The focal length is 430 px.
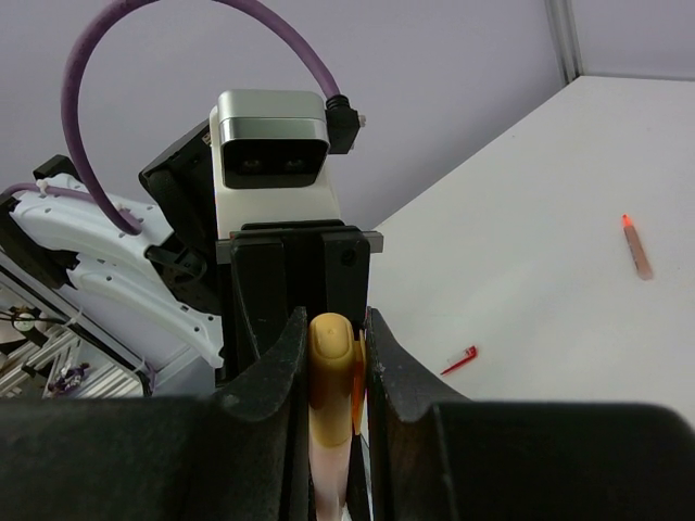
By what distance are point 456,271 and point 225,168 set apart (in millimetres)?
471

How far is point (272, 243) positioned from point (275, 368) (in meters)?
0.088

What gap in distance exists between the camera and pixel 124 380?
0.811m

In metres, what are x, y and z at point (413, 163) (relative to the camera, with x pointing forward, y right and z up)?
(0.818, 0.131, 0.190)

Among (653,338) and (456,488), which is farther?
(653,338)

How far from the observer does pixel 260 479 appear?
55 mm

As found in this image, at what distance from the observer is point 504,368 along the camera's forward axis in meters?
0.454

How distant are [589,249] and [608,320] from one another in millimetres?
111

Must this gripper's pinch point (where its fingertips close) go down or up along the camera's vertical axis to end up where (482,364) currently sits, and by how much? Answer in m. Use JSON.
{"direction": "down", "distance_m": 0.093}

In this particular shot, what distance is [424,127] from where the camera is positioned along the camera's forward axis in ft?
2.609

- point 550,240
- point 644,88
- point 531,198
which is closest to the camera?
point 550,240

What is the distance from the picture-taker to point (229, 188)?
0.611 ft

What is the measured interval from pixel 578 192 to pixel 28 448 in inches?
26.18

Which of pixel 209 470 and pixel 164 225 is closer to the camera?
pixel 209 470

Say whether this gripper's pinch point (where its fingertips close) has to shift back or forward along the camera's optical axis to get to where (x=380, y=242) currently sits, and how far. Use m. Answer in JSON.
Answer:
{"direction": "forward", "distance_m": 0.059}

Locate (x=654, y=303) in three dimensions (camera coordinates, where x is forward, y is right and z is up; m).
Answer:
(0.424, 0.312, -0.042)

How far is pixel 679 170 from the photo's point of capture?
1.734 ft

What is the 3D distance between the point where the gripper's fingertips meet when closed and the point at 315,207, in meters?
0.071

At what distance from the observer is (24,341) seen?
1.179m

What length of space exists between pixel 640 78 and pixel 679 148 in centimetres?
24.8

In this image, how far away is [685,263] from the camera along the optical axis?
43.8cm

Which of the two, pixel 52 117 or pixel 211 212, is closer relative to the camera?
pixel 211 212

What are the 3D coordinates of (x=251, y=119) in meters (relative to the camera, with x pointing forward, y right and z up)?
(0.154, -0.034, 0.052)

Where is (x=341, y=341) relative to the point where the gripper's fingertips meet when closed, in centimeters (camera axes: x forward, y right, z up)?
(-2.9, 0.1, -0.2)

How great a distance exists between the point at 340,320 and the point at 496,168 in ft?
2.212

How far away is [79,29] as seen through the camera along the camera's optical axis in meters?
0.547

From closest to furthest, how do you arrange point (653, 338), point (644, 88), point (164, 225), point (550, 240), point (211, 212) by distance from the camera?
point (211, 212) → point (164, 225) → point (653, 338) → point (550, 240) → point (644, 88)
